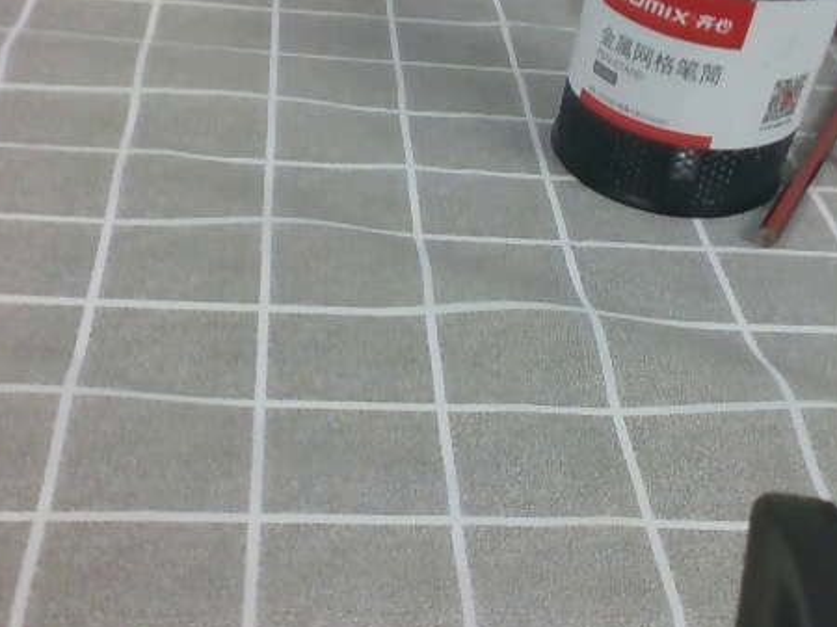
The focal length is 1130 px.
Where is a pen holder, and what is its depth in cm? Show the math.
Pixel: (711, 8)
Endpoints: (584, 5), (822, 58)
Size in the image = sqrt((822 - 584)^2 + (58 - 5)^2) = 244 px
Physical size: about 7.4 cm
Depth = focal length * physical size / size in the image = 1130 * 7.4 / 244 = 34.3 cm
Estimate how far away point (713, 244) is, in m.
0.359
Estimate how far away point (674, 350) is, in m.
0.316
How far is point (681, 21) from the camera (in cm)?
33.3
